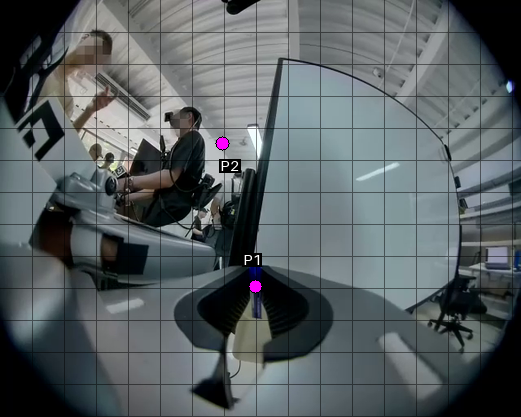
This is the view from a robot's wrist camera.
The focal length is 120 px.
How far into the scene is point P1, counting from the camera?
~9.8 cm
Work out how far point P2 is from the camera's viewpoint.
~267.4 cm
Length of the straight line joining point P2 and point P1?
~313.3 cm
